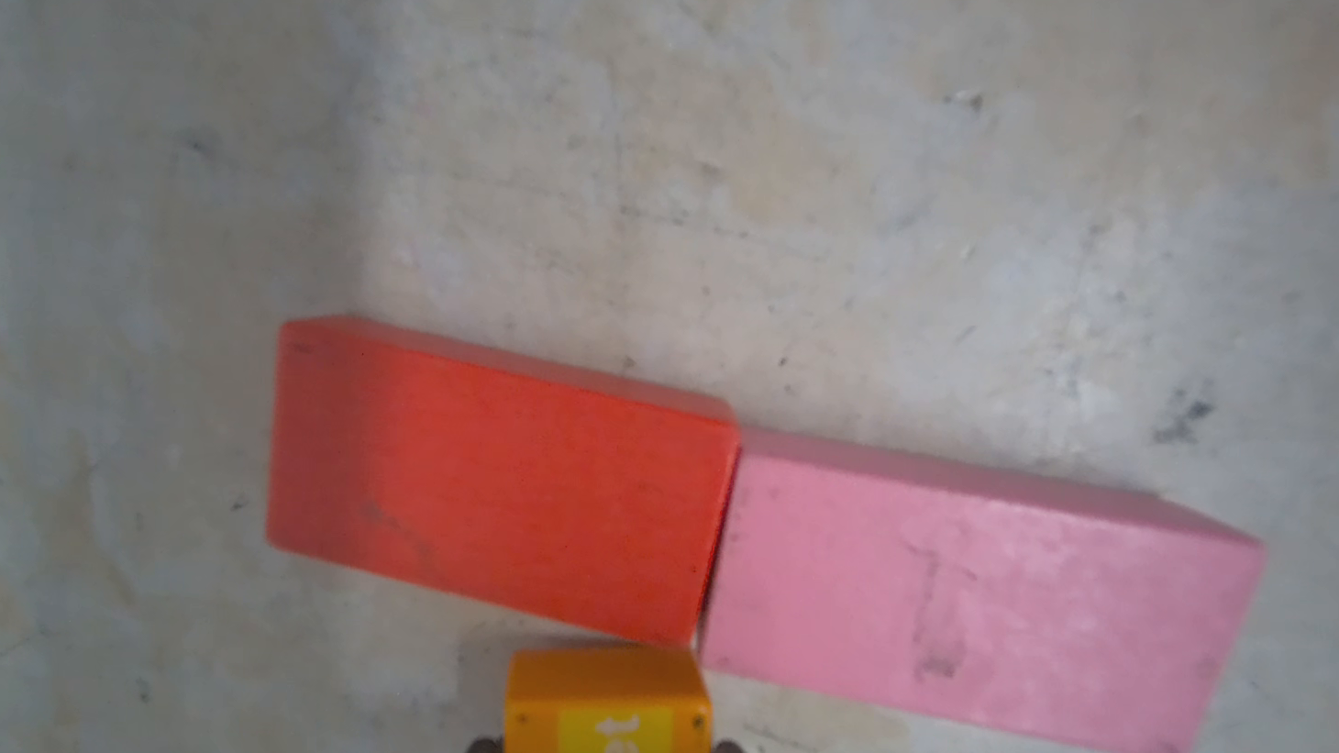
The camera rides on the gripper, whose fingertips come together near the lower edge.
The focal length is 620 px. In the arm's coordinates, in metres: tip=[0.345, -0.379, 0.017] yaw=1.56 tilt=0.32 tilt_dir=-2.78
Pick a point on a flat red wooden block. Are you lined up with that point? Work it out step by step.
Flat red wooden block: pixel (495, 483)
Going straight down, the gripper lands at: (584, 751)
Gap right in the picture ≈ -0.009 m
Gap up in the picture ≈ 0.044 m
Picture right, in the arm's axes = (cos(yaw), sin(yaw)) = (cos(1.56), sin(1.56)) = (0.011, 1.000)
Picture up, in the arm's axes = (-sin(yaw), cos(yaw)) = (-1.000, 0.011)
Move = gap right × picture right + gap up × picture up = -0.009 × (0.011, 1.000) + 0.044 × (-1.000, 0.011) = (-0.044, -0.009) m
New position = tip + move = (0.345, -0.379) + (-0.044, -0.009) = (0.301, -0.388) m
Distance to move = √((-0.044)² + (-0.009)²) = 0.045 m
Lined up (within 0.02 m)? 0.045 ≥ 0.02, so no
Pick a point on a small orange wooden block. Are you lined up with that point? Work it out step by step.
Small orange wooden block: pixel (605, 713)
Going straight down, the gripper lands at: (584, 751)
Gap right in the picture ≈ 0.005 m
Gap up in the picture ≈ 0.015 m
Picture right, in the arm's axes = (cos(yaw), sin(yaw)) = (cos(1.56), sin(1.56)) = (0.011, 1.000)
Picture up, in the arm's axes = (-sin(yaw), cos(yaw)) = (-1.000, 0.011)
Move = gap right × picture right + gap up × picture up = 0.005 × (0.011, 1.000) + 0.015 × (-1.000, 0.011) = (-0.015, 0.005) m
New position = tip + move = (0.345, -0.379) + (-0.015, 0.005) = (0.330, -0.374) m
Distance to move = √((-0.015)² + 0.005²) = 0.016 m
Lined up (within 0.02 m)? 0.016 < 0.02, so yes
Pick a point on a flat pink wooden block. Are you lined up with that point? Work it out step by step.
Flat pink wooden block: pixel (972, 598)
Going straight down, the gripper lands at: (584, 751)
Gap right in the picture ≈ 0.048 m
Gap up in the picture ≈ 0.032 m
Picture right, in the arm's axes = (cos(yaw), sin(yaw)) = (cos(1.56), sin(1.56)) = (0.011, 1.000)
Picture up, in the arm's axes = (-sin(yaw), cos(yaw)) = (-1.000, 0.011)
Move = gap right × picture right + gap up × picture up = 0.048 × (0.011, 1.000) + 0.032 × (-1.000, 0.011) = (-0.031, 0.048) m
New position = tip + move = (0.345, -0.379) + (-0.031, 0.048) = (0.314, -0.331) m
Distance to move = √((-0.031)² + 0.048²) = 0.057 m
Lined up (within 0.02 m)? 0.057 ≥ 0.02, so no
